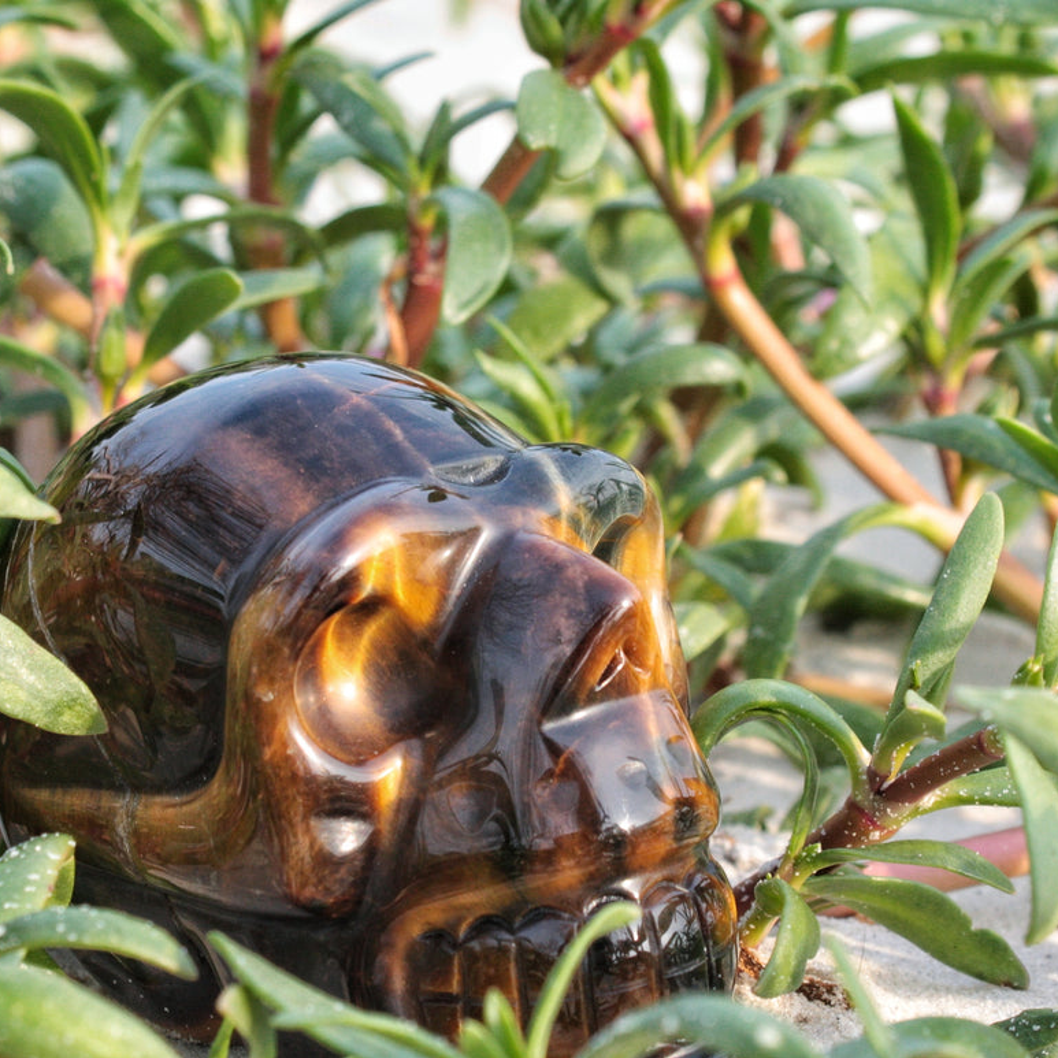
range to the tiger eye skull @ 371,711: 18 cm
